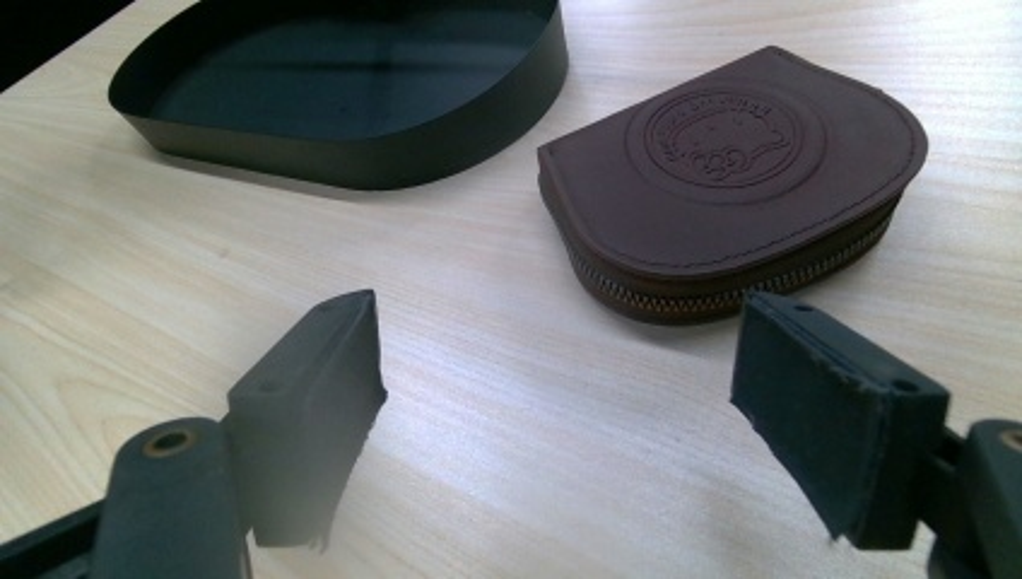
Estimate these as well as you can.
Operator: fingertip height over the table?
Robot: 2.1 inches
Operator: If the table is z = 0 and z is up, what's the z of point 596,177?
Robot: 1.1 inches
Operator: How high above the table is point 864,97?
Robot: 1.1 inches
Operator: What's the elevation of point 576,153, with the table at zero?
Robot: 1.1 inches
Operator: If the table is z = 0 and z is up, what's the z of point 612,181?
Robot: 1.1 inches
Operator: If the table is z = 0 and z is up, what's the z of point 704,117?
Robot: 1.1 inches
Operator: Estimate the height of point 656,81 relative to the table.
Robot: 0.0 inches
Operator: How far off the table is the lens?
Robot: 5.8 inches
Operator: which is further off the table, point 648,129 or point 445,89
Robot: point 648,129
